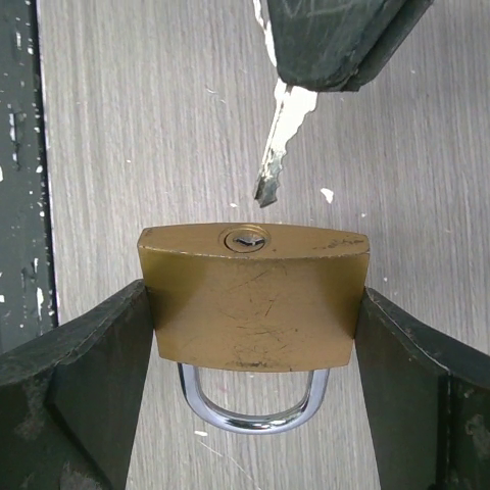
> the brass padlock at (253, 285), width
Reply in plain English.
The brass padlock at (253, 285) is approximately 6.4 centimetres in width.
